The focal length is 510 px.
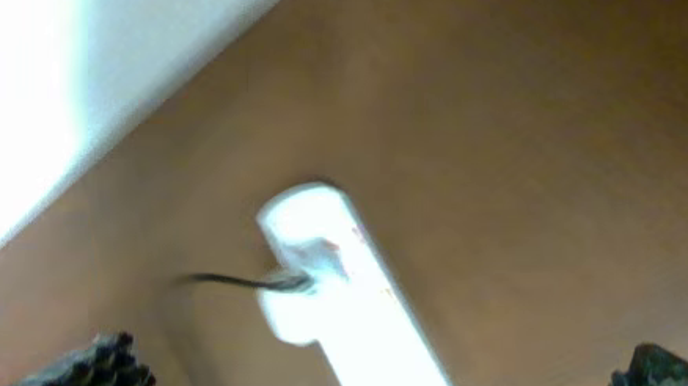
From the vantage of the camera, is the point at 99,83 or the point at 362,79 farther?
the point at 99,83

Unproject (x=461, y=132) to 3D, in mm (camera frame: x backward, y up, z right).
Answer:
(-396, 48, 93)

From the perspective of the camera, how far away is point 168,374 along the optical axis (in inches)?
19.46

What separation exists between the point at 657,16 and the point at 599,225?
155 mm

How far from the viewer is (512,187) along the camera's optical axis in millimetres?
374

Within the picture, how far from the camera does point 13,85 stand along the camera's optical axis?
445mm

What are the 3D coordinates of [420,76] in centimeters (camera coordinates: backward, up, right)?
(-41.7, 9.7, 6.4)

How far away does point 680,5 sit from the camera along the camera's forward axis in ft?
1.099

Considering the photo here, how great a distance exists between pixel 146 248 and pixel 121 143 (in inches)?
4.70

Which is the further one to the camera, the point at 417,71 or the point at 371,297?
the point at 417,71

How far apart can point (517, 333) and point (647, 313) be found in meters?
0.088

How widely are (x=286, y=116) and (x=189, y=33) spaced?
0.123 m

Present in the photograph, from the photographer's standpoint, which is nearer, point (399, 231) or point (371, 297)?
point (371, 297)

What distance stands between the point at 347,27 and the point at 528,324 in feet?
0.952

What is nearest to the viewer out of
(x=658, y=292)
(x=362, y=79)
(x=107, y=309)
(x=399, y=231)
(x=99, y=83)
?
(x=658, y=292)

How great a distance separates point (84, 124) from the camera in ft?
1.722

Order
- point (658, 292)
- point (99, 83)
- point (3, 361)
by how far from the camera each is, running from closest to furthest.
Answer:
point (658, 292) → point (99, 83) → point (3, 361)

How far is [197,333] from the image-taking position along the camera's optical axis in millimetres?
485

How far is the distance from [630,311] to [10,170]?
571 millimetres

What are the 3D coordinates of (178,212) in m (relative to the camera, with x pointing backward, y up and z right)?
(-0.512, -0.019, -0.160)

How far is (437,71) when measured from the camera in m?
0.411

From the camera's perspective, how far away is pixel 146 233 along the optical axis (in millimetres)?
527

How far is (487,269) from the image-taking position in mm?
375
